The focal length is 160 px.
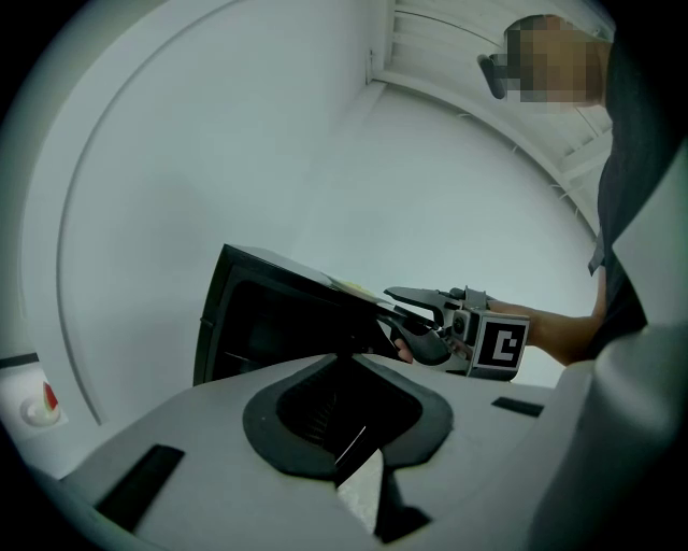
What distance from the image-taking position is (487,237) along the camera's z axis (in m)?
0.868

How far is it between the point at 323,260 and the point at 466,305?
2.698ft

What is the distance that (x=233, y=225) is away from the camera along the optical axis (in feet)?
1.881

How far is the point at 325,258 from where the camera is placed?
0.946 meters

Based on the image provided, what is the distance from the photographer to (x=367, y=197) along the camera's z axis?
36.78 inches

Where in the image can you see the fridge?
[259,324]

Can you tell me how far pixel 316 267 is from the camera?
0.948m

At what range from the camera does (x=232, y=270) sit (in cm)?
18.8

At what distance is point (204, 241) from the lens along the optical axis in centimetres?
47.3

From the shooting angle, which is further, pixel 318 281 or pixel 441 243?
pixel 441 243

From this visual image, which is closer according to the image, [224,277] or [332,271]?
[224,277]

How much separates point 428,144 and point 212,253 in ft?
4.779

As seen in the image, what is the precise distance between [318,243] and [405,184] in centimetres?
66.7

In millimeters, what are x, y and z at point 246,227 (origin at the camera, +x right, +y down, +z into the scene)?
(-438, -210, 644)

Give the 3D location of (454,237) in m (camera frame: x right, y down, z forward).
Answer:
(0.680, -0.234, 0.889)

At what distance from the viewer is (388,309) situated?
29.1 cm

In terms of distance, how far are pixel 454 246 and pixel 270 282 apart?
1.048 metres

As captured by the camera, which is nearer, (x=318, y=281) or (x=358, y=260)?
(x=318, y=281)
